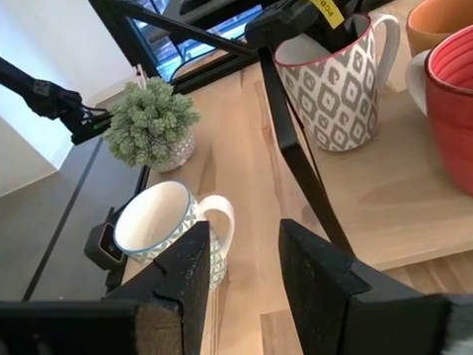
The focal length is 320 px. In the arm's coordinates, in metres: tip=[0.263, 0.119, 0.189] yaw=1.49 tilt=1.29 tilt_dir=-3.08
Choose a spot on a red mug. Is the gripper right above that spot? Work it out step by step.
Red mug: at (463, 75)
Spot straight below the gripper: below the picture
Error right in the picture ≈ 0.148 m
Error up in the picture ≈ 0.148 m
Picture right, in the arm's axes = (cos(yaw), sin(yaw)) = (cos(1.49), sin(1.49)) = (0.081, 0.997)
Picture up, in the arm's axes = (-sin(yaw), cos(yaw)) = (-0.997, 0.081)
Move = error right × picture right + error up × picture up = 0.148 × (0.081, 0.997) + 0.148 × (-0.997, 0.081) = (-0.136, 0.160) m
Target = tip + move = (0.263, 0.119) + (-0.136, 0.160) = (0.127, 0.279) m
Distance to move = √((-0.136)² + 0.160²) = 0.210 m
Lined up (within 0.02 m)? 0.210 ≥ 0.02, so no
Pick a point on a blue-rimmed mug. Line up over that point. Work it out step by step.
Blue-rimmed mug: at (163, 212)
Spot straight below the gripper: below the picture
Error right in the picture ≈ -0.128 m
Error up in the picture ≈ 0.170 m
Picture right, in the arm's axes = (cos(yaw), sin(yaw)) = (cos(1.49), sin(1.49)) = (0.081, 0.997)
Picture up, in the arm's axes = (-sin(yaw), cos(yaw)) = (-0.997, 0.081)
Move = error right × picture right + error up × picture up = -0.128 × (0.081, 0.997) + 0.170 × (-0.997, 0.081) = (-0.180, -0.114) m
Target = tip + move = (0.263, 0.119) + (-0.180, -0.114) = (0.083, 0.005) m
Distance to move = √((-0.180)² + (-0.114)²) = 0.213 m
Lined up before moving (within 0.02 m)? 0.213 ≥ 0.02, so no
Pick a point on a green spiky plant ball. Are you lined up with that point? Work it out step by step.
Green spiky plant ball: at (154, 118)
Spot straight below the gripper: below the picture
Error right in the picture ≈ -0.146 m
Error up in the picture ≈ 0.337 m
Picture right, in the arm's axes = (cos(yaw), sin(yaw)) = (cos(1.49), sin(1.49)) = (0.081, 0.997)
Picture up, in the arm's axes = (-sin(yaw), cos(yaw)) = (-0.997, 0.081)
Move = error right × picture right + error up × picture up = -0.146 × (0.081, 0.997) + 0.337 × (-0.997, 0.081) = (-0.348, -0.118) m
Target = tip + move = (0.263, 0.119) + (-0.348, -0.118) = (-0.085, 0.001) m
Distance to move = √((-0.348)² + (-0.118)²) = 0.367 m
Lined up (within 0.02 m)? 0.367 ≥ 0.02, so no
